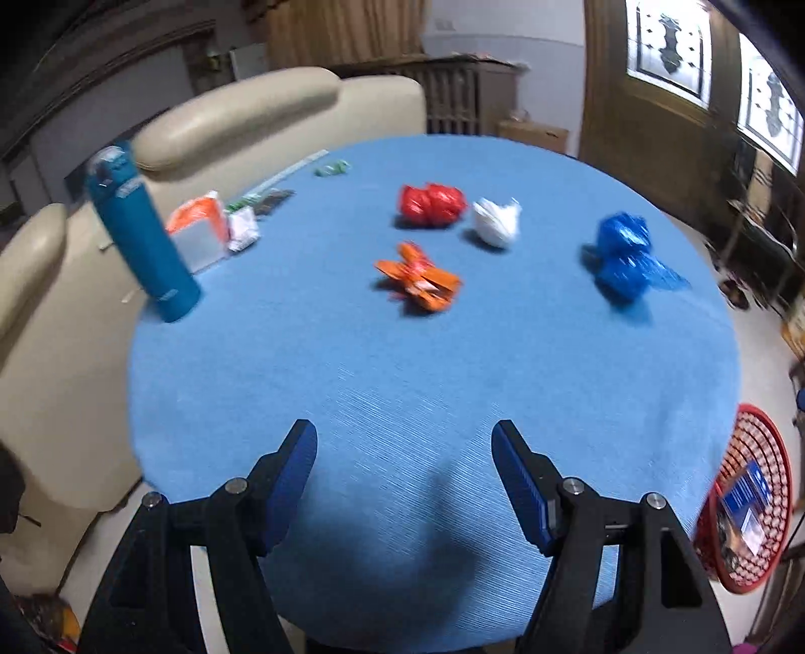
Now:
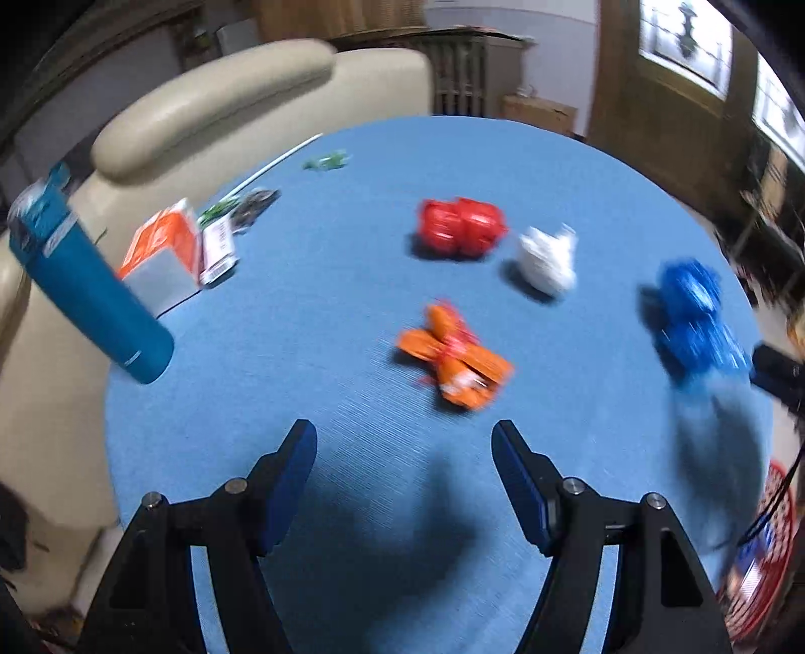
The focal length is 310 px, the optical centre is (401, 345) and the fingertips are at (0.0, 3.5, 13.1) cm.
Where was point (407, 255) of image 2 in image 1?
[390, 227]
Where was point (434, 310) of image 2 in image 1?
[403, 246]
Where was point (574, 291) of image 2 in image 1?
[520, 244]
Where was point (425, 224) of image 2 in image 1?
[403, 203]
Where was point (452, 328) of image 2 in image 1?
[415, 257]
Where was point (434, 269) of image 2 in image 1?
[410, 234]
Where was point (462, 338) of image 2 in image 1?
[423, 263]
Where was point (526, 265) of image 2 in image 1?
[478, 225]
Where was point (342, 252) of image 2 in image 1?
[341, 228]
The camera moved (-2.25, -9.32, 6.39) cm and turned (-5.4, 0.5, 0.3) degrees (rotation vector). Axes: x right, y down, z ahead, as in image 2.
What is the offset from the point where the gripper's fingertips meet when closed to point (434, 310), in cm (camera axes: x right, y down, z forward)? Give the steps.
Match in image 1: (403, 246)
Lens distortion: small
With the camera's turn undone = (403, 246) rotated by (5.4, -0.5, -0.3) degrees = (400, 213)
Shift in y = 213 - 310 = -97 px
Pixels from centre = 213 - 345 = -132 px
Depth = (focal length × move down - pixels from centre × move ahead) / shift = (310 × (-9.32) - (-132) × 6.39) / (-97) = (-2889.2 - (-843.48)) / (-97) = -2045.72 / (-97) = 21.1 cm
Right of the camera = (x - centre x) × depth / focal length = (434 - 401) × 21.1 / 310 = 2.2 cm
Down from the camera = (y - centre y) × depth / focal length = (310 - 345) × 21.1 / 310 = -2.4 cm
From the fingertips = (right, down, depth) - fingertips = (2.2, -2.4, 21.1) - (0.0, 3.5, 13.1) = (2.2, -5.9, 8.0) cm
Between the fingers? no
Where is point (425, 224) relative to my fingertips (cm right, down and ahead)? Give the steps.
Match in image 1: (403, 203)
Lens distortion: too large to triangulate
Depth by eye ≈ 25.0 cm
Right of the camera ≈ 2.1 cm
Down from the camera ≈ -10.4 cm
From the fingertips = (right, down, depth) - fingertips = (2.1, -10.4, 25.0) - (0.0, 3.5, 13.1) = (2.1, -13.9, 11.9) cm
Between the fingers? no
